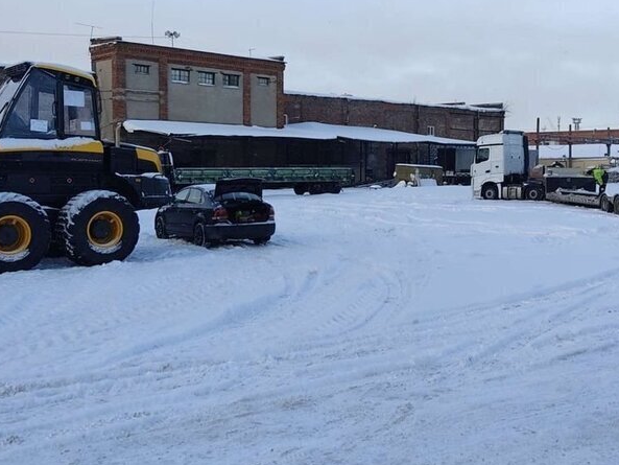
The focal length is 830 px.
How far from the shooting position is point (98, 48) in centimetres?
4182

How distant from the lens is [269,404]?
5.92 meters

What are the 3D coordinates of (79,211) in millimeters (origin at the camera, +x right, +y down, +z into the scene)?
(-3437, -311, 12663)

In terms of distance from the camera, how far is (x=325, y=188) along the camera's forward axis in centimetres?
3884

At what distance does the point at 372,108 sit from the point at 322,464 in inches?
2034

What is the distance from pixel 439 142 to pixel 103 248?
42.7m

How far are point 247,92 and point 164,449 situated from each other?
4154 centimetres

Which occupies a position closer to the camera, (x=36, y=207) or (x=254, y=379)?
(x=254, y=379)

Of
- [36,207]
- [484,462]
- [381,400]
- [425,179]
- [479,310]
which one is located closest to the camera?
[484,462]

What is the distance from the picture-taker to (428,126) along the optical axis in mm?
59176

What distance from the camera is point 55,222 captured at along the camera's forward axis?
43.0 ft

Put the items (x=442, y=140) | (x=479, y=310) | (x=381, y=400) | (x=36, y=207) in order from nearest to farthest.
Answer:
1. (x=381, y=400)
2. (x=479, y=310)
3. (x=36, y=207)
4. (x=442, y=140)

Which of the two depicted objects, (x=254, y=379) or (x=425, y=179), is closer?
(x=254, y=379)

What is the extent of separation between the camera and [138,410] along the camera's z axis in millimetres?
5820

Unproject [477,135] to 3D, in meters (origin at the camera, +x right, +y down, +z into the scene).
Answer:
(12.67, -7.32, 61.97)

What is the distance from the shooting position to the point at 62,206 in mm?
13412

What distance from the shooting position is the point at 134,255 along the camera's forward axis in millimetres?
14221

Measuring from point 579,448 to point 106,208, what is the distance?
374 inches

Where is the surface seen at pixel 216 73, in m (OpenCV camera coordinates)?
(-4.89, -8.39, 44.34)

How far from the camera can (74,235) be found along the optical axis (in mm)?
12590

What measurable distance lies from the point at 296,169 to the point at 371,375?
31.5m

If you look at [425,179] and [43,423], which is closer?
[43,423]

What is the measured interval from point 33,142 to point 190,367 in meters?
6.98
